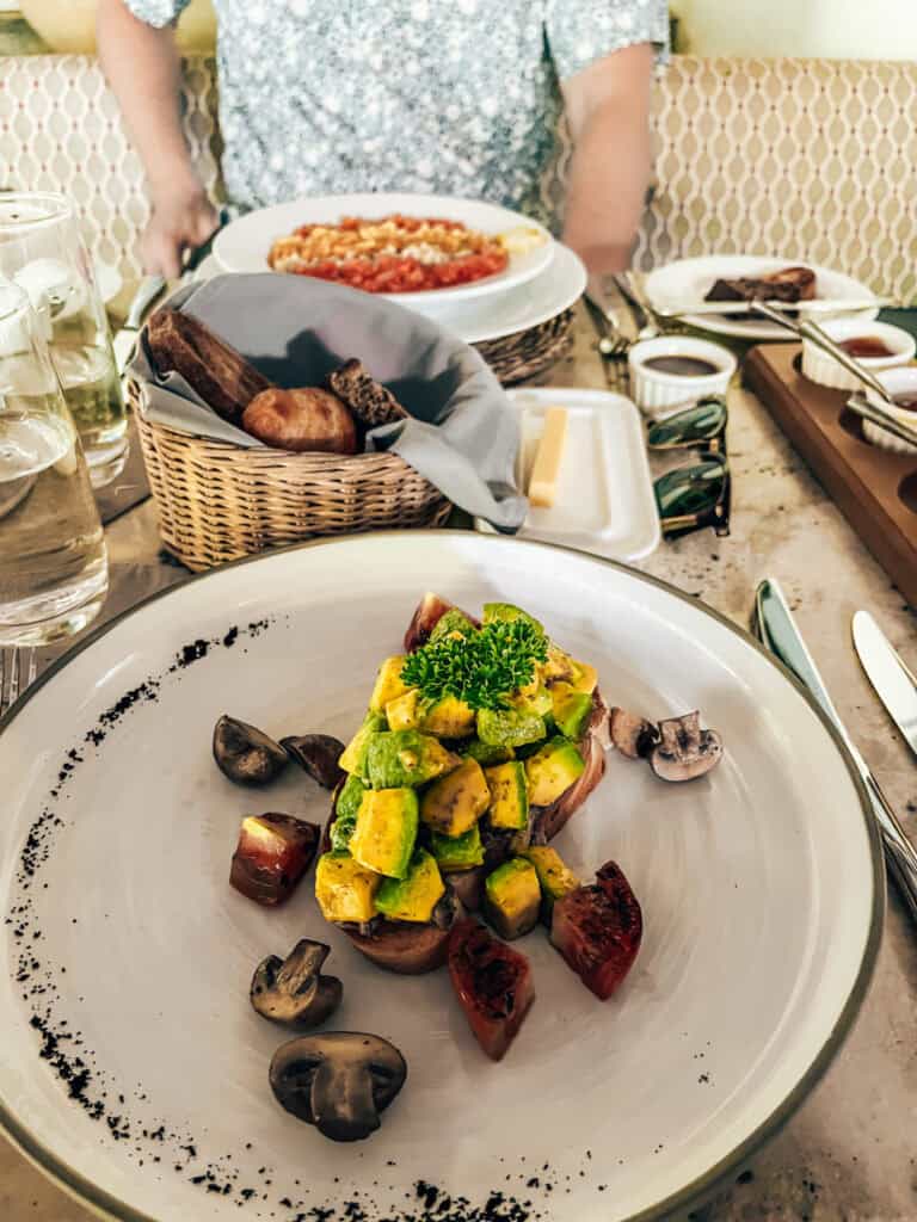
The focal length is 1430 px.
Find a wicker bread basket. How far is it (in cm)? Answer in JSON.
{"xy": [271, 494], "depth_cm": 78.5}
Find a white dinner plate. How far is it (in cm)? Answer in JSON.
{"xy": [494, 304], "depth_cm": 105.8}
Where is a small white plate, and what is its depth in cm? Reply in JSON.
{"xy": [369, 204], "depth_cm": 124.5}
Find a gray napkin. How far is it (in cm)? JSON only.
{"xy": [391, 353], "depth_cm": 88.0}
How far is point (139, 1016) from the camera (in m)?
0.614
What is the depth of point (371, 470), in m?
0.779
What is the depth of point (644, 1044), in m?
0.605
